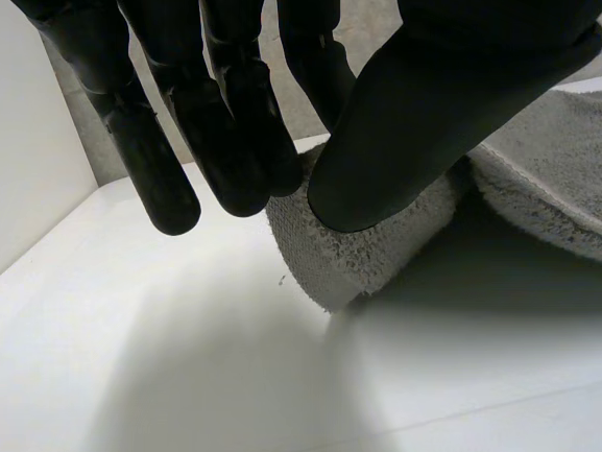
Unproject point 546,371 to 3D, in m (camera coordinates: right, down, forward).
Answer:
(0.094, 0.056, 0.158)

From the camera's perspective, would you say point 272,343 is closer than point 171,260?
Yes

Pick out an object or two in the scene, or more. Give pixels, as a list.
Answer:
- towel (348,260)

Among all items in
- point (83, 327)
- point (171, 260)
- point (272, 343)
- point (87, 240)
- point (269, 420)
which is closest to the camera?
point (269, 420)

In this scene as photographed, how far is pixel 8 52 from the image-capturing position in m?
0.456

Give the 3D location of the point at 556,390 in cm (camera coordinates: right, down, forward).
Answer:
(9.3, 6.0, 15.0)

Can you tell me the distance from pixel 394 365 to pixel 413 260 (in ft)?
0.278

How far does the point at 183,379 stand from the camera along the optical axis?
19.2cm

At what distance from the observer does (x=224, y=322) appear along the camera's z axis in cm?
22.7

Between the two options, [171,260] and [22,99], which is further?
[22,99]

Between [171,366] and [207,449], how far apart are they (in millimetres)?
57

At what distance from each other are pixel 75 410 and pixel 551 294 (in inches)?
9.03

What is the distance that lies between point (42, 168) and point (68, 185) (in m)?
0.055

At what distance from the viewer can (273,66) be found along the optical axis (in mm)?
601

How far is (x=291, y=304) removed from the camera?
0.757 feet

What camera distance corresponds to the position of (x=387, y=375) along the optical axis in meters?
0.171

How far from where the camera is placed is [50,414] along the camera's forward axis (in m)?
0.188

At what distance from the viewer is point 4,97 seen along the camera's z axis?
432mm
